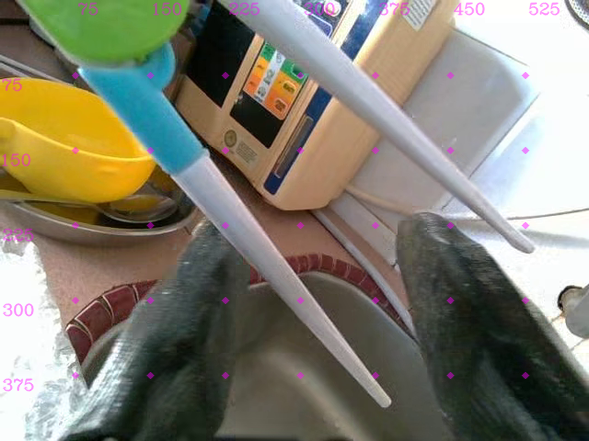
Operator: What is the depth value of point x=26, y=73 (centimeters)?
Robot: 38 centimeters
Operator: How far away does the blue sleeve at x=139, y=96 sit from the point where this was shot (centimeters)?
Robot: 6 centimeters
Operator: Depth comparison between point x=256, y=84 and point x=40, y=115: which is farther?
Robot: point x=256, y=84
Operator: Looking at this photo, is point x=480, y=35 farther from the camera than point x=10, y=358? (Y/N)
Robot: Y
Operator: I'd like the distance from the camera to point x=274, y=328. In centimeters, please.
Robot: 40 centimeters
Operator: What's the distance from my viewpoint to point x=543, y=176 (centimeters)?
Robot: 39 centimeters
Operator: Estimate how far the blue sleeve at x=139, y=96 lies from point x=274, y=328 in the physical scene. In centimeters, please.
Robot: 38 centimeters
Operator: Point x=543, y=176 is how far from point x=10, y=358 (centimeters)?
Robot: 46 centimeters
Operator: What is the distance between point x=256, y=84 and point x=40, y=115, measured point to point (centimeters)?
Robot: 20 centimeters
